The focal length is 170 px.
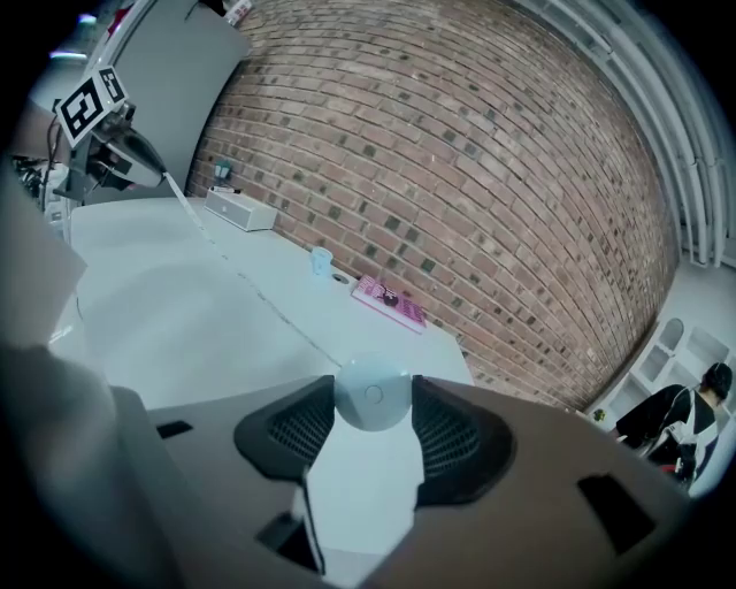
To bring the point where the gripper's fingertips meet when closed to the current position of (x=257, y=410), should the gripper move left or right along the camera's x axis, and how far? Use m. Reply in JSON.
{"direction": "left", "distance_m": 0.039}

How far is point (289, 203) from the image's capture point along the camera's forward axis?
56.0cm

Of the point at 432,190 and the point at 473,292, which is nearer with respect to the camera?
the point at 432,190

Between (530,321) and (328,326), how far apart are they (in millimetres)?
815

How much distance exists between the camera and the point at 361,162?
48.5 cm

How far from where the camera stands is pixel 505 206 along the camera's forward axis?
466mm

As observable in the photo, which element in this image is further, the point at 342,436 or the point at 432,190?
the point at 432,190

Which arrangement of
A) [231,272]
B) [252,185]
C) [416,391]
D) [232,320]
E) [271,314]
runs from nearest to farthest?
1. [416,391]
2. [232,320]
3. [271,314]
4. [231,272]
5. [252,185]

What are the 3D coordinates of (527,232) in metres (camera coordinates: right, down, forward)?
(0.551, -0.215, 0.482)

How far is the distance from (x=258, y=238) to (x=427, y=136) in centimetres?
63.1

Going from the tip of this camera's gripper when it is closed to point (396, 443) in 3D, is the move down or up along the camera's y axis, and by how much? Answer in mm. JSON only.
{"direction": "down", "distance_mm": 155}

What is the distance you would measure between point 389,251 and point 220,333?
0.512m

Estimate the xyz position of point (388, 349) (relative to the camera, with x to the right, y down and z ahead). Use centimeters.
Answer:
(3.3, 12.3, 37.0)

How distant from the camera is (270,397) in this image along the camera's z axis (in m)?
0.067

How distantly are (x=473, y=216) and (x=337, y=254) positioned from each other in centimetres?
48.3

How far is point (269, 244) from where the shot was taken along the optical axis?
49.6 centimetres

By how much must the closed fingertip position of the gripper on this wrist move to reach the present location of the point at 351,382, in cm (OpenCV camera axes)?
(-0.8, 0.9, 0.6)

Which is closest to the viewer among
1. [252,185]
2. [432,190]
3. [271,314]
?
[271,314]

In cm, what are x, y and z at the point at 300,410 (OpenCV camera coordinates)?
(-3.5, 5.7, 7.2)

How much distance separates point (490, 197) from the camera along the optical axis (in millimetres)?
465

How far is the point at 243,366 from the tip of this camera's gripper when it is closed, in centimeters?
18.2

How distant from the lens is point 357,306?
1.502ft

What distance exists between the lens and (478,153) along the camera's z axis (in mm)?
419

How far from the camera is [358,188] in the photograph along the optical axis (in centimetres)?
51.7

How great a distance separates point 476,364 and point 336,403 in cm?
82.2

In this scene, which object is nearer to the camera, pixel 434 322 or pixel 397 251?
pixel 397 251

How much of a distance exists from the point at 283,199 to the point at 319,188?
0.149m
